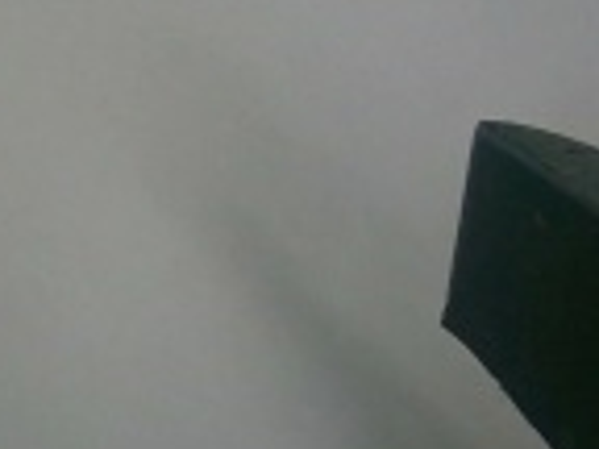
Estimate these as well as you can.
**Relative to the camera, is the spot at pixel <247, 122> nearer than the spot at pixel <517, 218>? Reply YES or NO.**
NO.

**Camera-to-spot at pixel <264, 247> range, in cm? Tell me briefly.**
It's roughly 16.0 cm from the lens.

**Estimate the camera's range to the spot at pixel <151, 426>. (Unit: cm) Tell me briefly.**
15.1 cm, roughly.

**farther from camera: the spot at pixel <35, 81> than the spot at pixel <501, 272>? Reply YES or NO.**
YES.

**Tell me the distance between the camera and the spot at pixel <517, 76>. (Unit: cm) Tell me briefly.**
Somewhere near 16.7 cm.

